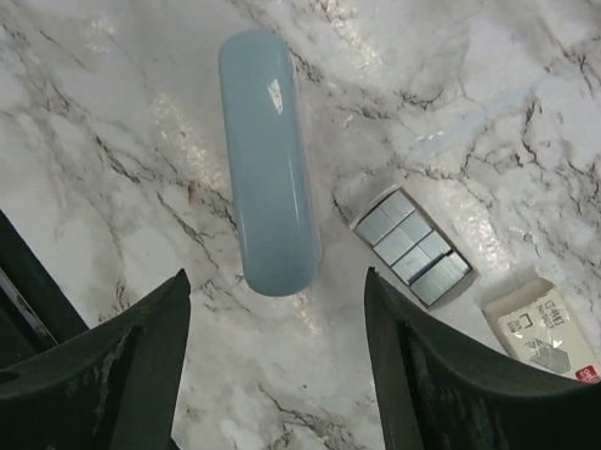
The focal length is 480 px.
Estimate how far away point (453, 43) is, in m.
0.21
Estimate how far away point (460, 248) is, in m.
0.23
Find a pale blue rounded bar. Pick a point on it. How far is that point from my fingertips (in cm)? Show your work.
Where the fingertips would meet: at (276, 285), depth ≈ 14.9 cm
Pale blue rounded bar: at (266, 158), depth ≈ 17.9 cm
Ahead = object depth − fingertip depth = 17.9 − 14.9 = 3.0 cm
Right of the fingertips ≈ -0.5 cm
Down from the fingertips ≈ -4.4 cm
Distance = √(ahead² + right² + down²) = √(3.0² + (-0.5)² + (-4.4)²) = 5.3 cm
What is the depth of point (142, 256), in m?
0.24
